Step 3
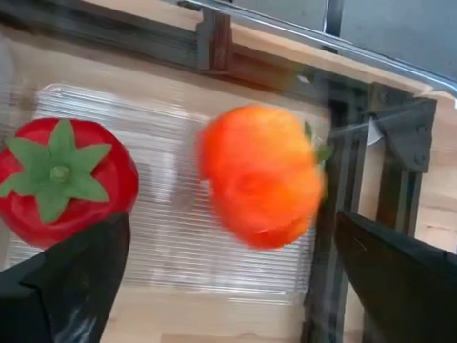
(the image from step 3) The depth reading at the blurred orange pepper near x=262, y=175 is 16 cm.
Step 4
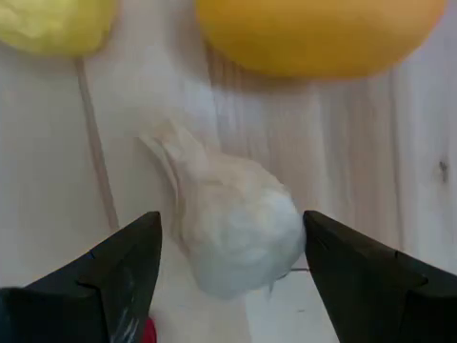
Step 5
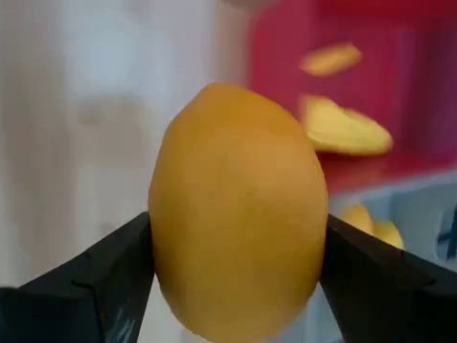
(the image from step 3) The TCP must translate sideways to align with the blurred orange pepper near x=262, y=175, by 2 cm right.
